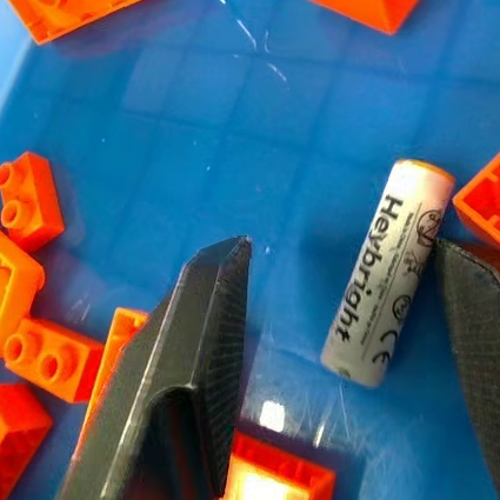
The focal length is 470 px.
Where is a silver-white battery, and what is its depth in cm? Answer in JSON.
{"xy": [387, 272], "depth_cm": 9.9}
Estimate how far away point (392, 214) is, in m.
0.101
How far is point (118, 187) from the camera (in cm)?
15.6
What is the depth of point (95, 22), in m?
0.179
